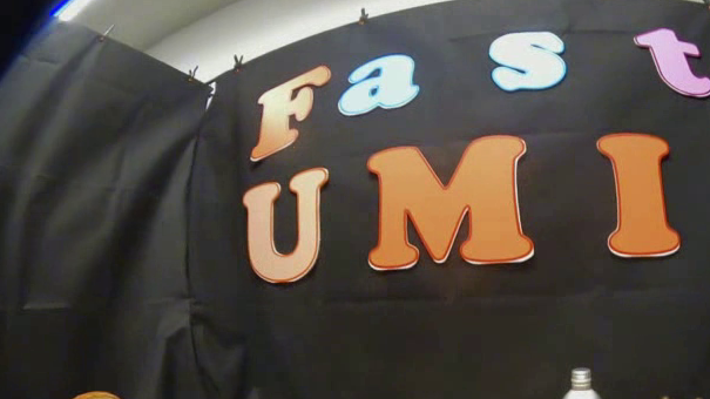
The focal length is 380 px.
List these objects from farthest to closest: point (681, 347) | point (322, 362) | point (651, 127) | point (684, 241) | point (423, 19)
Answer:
1. point (423, 19)
2. point (322, 362)
3. point (651, 127)
4. point (684, 241)
5. point (681, 347)

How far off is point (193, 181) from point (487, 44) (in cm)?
112.0

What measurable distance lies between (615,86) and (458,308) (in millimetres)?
750

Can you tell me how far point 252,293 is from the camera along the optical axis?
3.574 ft

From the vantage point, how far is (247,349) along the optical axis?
1.068 metres

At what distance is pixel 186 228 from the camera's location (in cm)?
131.3

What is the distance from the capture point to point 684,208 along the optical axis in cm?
61.3

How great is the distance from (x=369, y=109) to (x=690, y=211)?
34.64 inches

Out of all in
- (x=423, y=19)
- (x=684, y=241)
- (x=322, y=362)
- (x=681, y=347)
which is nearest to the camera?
(x=681, y=347)

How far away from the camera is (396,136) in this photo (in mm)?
1008

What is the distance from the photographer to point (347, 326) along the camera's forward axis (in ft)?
2.924

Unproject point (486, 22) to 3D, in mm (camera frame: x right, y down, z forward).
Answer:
(327, -658, 1049)

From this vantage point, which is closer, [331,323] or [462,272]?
[462,272]

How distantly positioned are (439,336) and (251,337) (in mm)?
592

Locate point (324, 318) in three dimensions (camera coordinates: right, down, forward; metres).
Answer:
(-0.087, 0.332, 0.933)

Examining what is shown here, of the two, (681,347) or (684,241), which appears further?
(684,241)

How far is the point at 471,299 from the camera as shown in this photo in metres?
0.762

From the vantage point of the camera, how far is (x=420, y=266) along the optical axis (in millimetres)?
843

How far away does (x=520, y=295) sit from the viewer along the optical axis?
0.715 m

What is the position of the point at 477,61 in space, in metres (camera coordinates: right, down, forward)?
(0.293, -0.461, 0.994)

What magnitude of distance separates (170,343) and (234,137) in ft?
2.640

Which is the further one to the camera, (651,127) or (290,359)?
(290,359)

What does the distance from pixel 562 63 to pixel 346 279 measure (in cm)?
85.1
